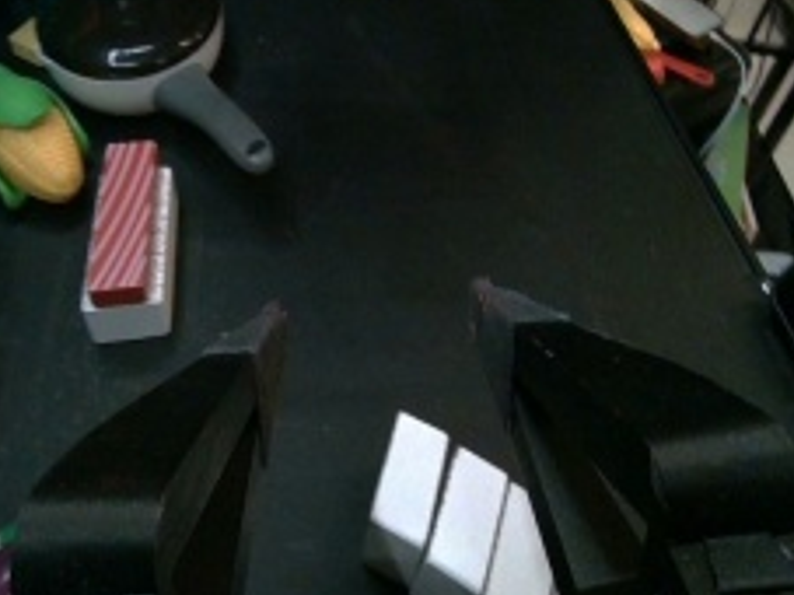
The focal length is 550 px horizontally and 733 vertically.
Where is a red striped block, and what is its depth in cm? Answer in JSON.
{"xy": [127, 197], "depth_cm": 26.1}
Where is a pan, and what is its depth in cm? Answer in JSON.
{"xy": [159, 57], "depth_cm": 30.8}
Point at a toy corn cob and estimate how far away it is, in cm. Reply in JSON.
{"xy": [26, 141], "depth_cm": 27.3}
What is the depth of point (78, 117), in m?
0.330
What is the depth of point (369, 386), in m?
0.261
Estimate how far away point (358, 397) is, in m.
0.258
